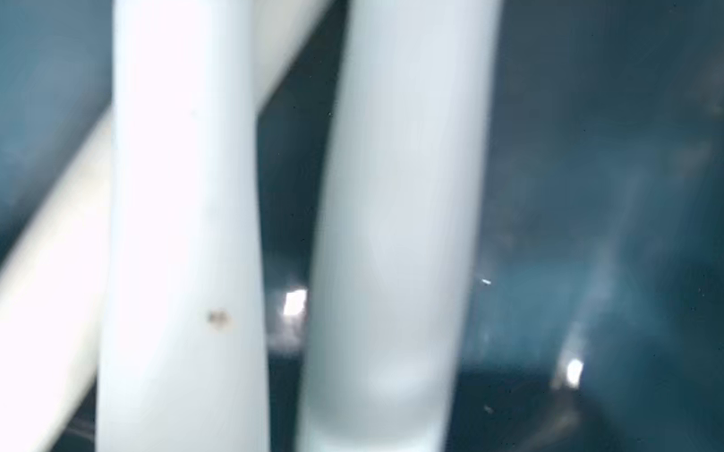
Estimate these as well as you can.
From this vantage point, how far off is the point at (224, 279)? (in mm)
76

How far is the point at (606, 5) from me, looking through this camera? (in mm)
106

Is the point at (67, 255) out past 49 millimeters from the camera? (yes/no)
Yes.

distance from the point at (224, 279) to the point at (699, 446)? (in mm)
74

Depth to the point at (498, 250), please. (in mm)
122

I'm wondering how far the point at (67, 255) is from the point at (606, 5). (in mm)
92

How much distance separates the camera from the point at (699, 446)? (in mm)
108

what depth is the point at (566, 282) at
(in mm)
125

